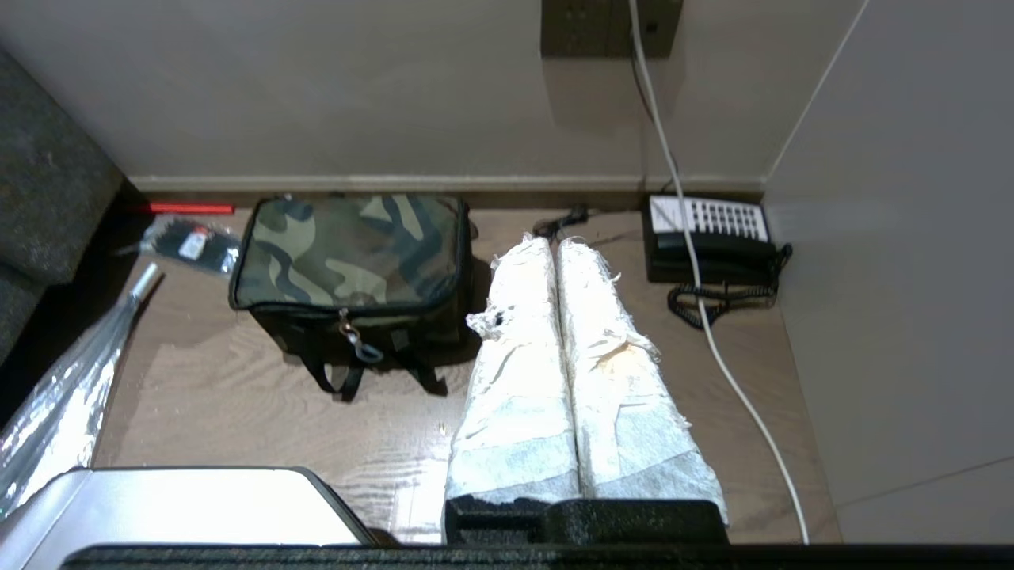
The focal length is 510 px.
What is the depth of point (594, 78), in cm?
73.4
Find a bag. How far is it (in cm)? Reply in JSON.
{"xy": [352, 253], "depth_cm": 72.2}
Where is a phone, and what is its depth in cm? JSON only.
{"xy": [709, 238], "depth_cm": 84.6}
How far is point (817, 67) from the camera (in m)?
0.710
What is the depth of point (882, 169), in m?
0.598
